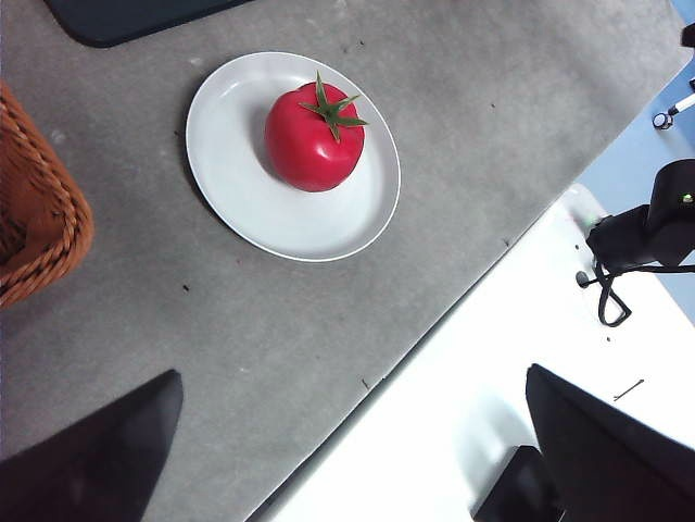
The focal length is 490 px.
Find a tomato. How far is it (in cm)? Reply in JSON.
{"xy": [314, 138], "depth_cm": 36.3}
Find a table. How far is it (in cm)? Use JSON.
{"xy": [466, 143], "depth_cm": 52.5}
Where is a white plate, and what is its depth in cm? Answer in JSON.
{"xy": [243, 196], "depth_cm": 39.3}
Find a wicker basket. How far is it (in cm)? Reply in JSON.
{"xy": [34, 207], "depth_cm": 29.4}
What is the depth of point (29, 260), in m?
0.27
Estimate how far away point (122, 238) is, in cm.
34.8
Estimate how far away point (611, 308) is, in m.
0.55
